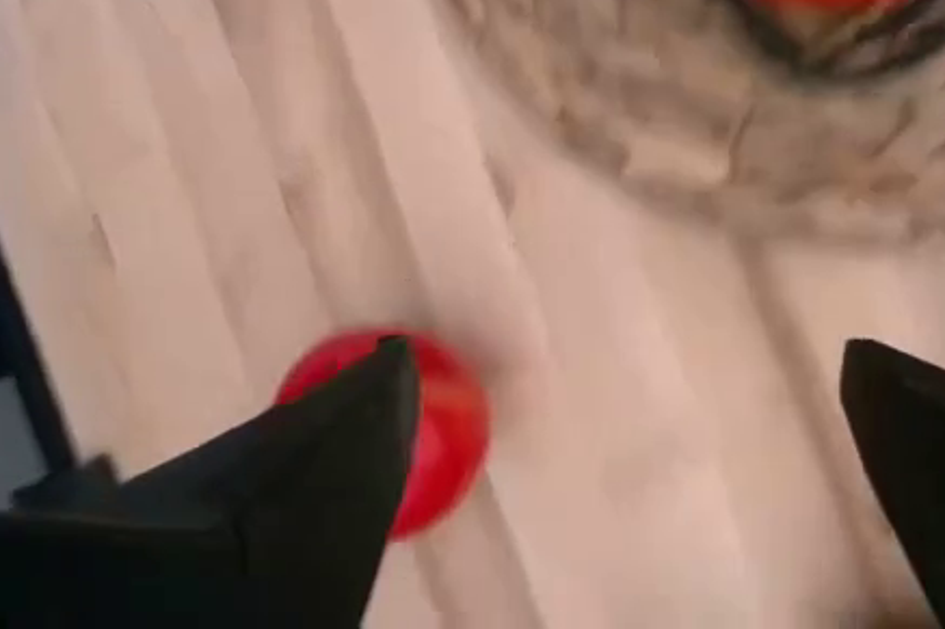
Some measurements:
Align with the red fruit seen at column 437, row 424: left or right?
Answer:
Aligning the TCP with the red fruit seen at column 437, row 424 requires a shift to the left.
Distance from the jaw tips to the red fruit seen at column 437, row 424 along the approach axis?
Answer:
In the pointing direction, the distance still to close between the jaws and the red fruit seen at column 437, row 424 is 11 centimetres.
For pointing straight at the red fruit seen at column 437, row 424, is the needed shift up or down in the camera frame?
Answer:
To line up on the red fruit seen at column 437, row 424, the camera view shows the gripper should go down.
